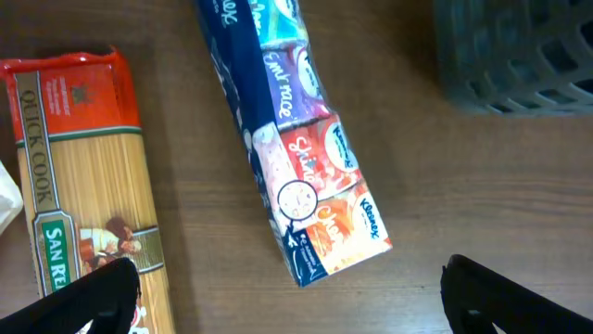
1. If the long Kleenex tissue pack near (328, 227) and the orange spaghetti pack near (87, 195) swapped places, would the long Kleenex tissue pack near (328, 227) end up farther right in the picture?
No.
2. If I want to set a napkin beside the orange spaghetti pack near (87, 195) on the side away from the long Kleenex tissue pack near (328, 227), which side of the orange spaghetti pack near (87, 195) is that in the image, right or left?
Left.
